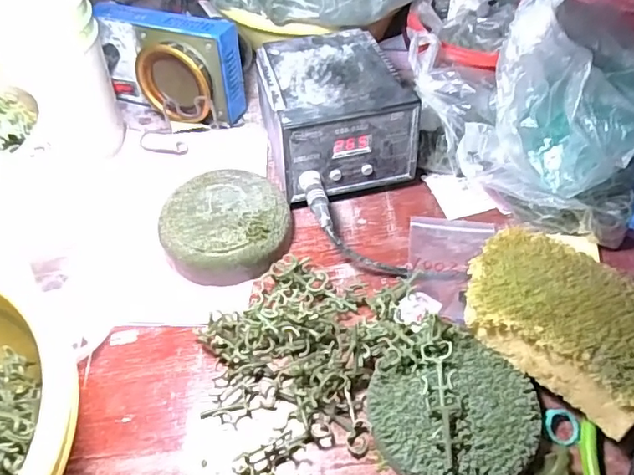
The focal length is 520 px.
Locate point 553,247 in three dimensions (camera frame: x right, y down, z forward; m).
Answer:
(0.170, 0.008, 0.377)

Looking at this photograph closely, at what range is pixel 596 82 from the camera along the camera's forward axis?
0.389m

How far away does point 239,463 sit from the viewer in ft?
1.053

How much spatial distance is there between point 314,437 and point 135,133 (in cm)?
35.0

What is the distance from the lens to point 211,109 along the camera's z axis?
499 millimetres

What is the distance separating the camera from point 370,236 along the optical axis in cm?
44.6

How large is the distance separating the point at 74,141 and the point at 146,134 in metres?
0.099

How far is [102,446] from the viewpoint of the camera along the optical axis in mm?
339

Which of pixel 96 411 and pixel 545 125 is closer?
pixel 96 411

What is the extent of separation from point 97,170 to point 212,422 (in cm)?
24.1

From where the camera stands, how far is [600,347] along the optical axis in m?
0.313

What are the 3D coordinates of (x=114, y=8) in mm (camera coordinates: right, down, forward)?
(-198, -223, 511)

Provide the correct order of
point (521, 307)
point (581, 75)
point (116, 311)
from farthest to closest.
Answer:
1. point (116, 311)
2. point (581, 75)
3. point (521, 307)

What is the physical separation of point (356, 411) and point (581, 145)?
24.9cm

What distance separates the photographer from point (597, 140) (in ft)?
1.256

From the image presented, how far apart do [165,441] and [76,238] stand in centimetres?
18.2

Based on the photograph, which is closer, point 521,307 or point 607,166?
point 521,307

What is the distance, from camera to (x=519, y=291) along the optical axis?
348mm

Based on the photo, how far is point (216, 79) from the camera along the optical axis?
492mm

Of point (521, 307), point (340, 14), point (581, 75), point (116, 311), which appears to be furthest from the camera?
point (340, 14)

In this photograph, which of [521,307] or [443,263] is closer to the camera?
[521,307]

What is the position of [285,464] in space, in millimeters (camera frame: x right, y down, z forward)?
(-20, 143, 330)

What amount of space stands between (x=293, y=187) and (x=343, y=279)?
8.9 cm
